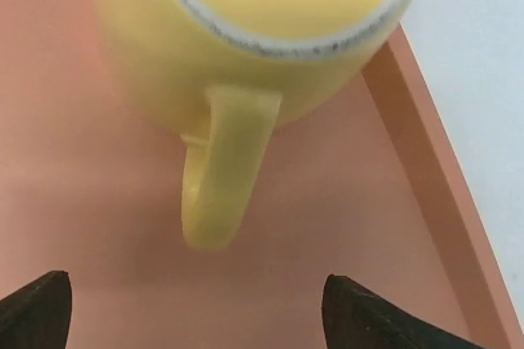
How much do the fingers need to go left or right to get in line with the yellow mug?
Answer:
right 0.9 cm
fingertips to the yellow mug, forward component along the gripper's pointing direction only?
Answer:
0.6 cm
